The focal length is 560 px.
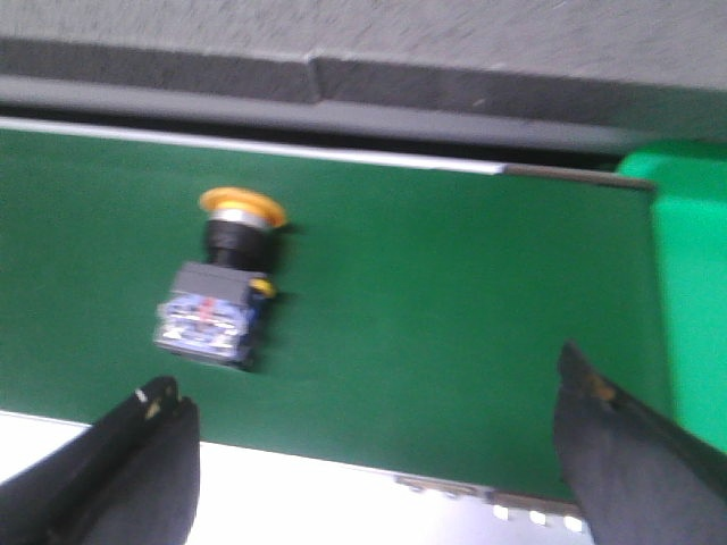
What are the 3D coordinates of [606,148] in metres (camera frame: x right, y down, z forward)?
(0.147, -0.067, 0.337)

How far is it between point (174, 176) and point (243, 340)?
0.10 meters

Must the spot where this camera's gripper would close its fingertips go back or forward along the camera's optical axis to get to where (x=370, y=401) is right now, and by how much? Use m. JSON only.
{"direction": "forward", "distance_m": 0.125}

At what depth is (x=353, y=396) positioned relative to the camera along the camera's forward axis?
24.3 centimetres

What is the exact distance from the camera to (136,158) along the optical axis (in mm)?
294

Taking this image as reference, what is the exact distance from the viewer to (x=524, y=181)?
0.925 ft

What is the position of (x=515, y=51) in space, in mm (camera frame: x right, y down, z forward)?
(80, -107, 289)

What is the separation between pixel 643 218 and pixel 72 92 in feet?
1.08

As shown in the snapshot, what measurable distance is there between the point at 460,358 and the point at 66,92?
0.28 meters

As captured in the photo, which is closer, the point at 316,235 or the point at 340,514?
the point at 340,514

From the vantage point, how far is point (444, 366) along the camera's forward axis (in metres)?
0.25

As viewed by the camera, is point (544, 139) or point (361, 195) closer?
point (361, 195)

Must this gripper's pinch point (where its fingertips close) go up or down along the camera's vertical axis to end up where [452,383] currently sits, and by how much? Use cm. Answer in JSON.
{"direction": "down", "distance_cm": 2.2}

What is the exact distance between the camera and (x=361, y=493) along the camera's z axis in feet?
0.77

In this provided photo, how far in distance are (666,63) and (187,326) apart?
0.865ft

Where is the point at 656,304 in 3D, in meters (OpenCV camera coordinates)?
(0.135, 0.021, 0.257)

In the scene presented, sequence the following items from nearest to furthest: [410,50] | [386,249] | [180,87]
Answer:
1. [386,249]
2. [410,50]
3. [180,87]

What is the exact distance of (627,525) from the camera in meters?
0.09

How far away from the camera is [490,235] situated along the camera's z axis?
0.27 meters

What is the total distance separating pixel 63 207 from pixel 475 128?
8.97 inches

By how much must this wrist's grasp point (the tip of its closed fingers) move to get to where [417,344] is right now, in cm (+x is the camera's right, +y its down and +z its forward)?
(2.3, 0.6, 13.5)

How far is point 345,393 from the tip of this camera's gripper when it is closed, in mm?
130

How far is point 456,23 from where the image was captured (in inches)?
11.74

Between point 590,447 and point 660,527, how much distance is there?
0.070ft

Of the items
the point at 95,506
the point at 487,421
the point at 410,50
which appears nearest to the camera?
the point at 95,506

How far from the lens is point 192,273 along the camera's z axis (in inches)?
9.67

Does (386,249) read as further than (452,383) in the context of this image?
Yes
